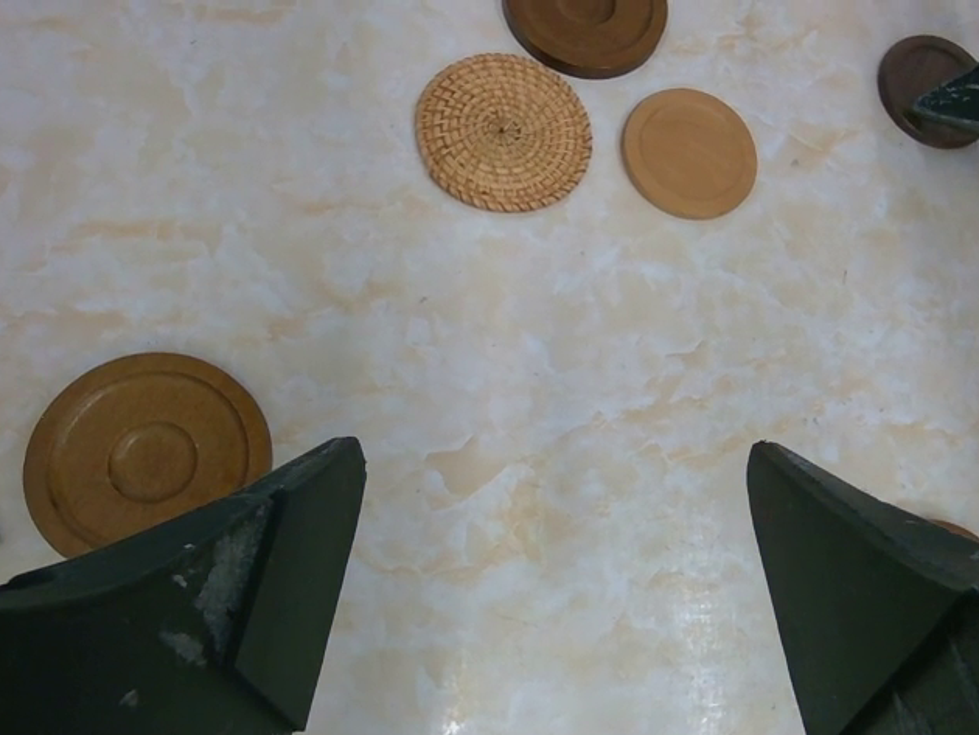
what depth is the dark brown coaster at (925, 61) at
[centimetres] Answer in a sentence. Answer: The range from the camera to the dark brown coaster at (925, 61) is 48 cm.
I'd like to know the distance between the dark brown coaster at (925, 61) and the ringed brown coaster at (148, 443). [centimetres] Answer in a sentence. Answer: As the crow flies, the dark brown coaster at (925, 61) to the ringed brown coaster at (148, 443) is 56 cm.
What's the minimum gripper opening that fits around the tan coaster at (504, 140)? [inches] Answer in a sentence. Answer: The width across the tan coaster at (504, 140) works out to 4 in.
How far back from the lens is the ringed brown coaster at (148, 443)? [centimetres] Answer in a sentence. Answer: From the viewpoint of this photo, the ringed brown coaster at (148, 443) is 33 cm away.
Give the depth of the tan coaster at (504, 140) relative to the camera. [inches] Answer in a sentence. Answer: The estimated depth of the tan coaster at (504, 140) from the camera is 16 in.
